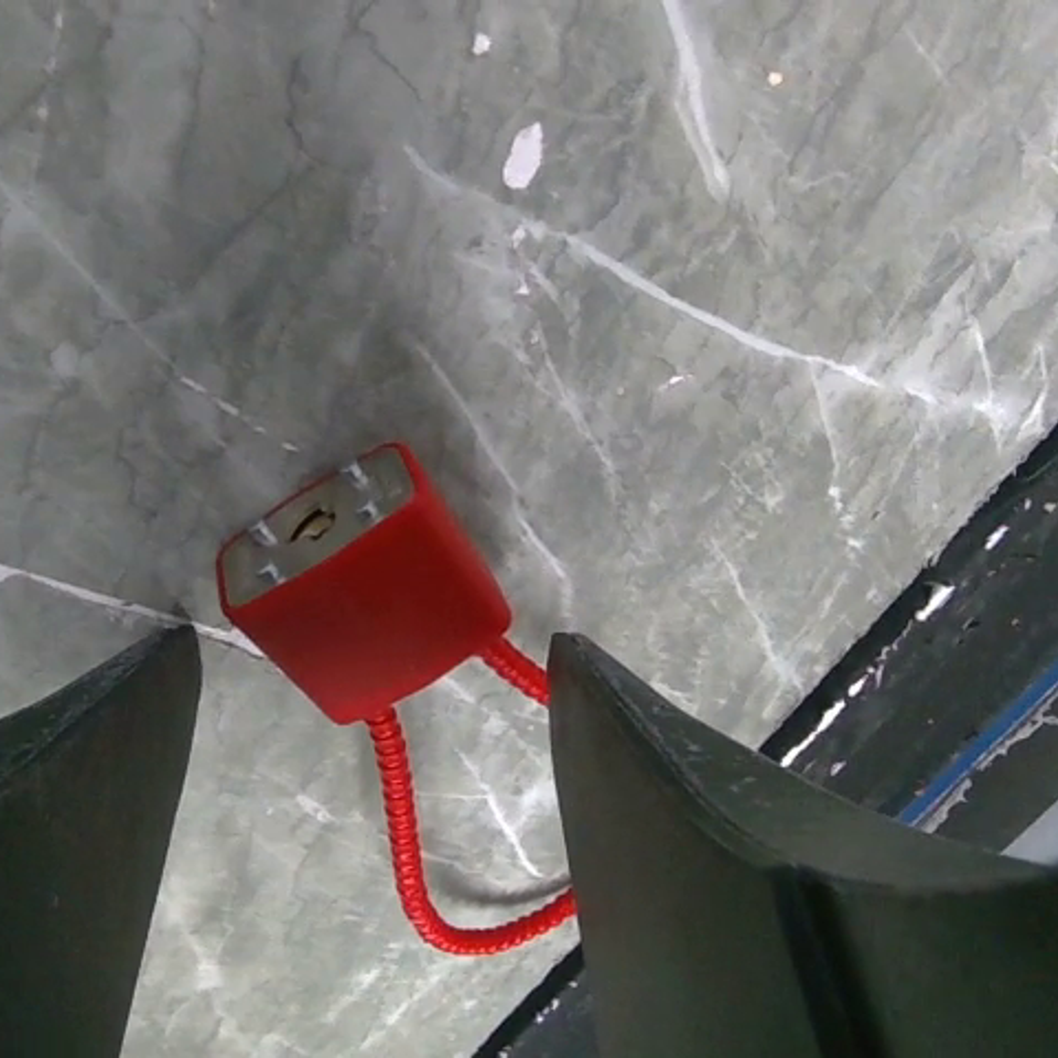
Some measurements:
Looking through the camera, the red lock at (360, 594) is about 13 cm away.
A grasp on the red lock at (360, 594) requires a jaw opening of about 3 cm.
